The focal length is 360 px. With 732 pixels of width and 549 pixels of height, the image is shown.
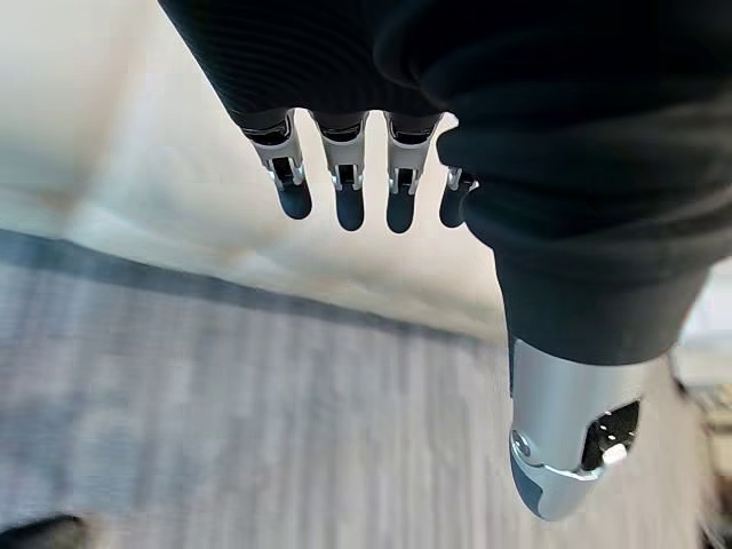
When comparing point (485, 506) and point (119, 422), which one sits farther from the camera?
point (485, 506)

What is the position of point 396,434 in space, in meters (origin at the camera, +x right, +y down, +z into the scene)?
(0.058, 0.350, 0.903)

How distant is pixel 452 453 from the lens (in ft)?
3.425

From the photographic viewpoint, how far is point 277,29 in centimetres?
6.7

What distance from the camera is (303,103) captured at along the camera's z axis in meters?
0.092

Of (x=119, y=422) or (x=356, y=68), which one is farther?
(x=119, y=422)

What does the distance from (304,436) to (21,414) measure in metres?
0.432

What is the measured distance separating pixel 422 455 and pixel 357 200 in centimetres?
90.9

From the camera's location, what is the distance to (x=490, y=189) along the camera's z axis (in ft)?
0.208

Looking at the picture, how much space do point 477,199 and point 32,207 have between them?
1.513 feet

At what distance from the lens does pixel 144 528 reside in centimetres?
50.3

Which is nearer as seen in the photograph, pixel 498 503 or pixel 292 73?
pixel 292 73

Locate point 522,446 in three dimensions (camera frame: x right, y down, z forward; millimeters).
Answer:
(36, 37, 87)

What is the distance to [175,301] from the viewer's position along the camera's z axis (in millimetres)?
575

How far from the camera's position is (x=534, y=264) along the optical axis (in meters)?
0.061

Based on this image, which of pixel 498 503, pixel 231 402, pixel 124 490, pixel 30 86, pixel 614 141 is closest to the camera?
pixel 614 141

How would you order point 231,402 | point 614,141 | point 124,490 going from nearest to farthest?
1. point 614,141
2. point 124,490
3. point 231,402

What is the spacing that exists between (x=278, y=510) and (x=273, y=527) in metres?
0.027

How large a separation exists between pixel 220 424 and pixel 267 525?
8.09 inches

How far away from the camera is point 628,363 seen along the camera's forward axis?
2.44 inches

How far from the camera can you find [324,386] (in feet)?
2.531

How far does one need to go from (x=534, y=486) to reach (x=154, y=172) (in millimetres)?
350

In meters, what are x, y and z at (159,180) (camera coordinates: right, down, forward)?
(-0.187, -0.101, 0.316)
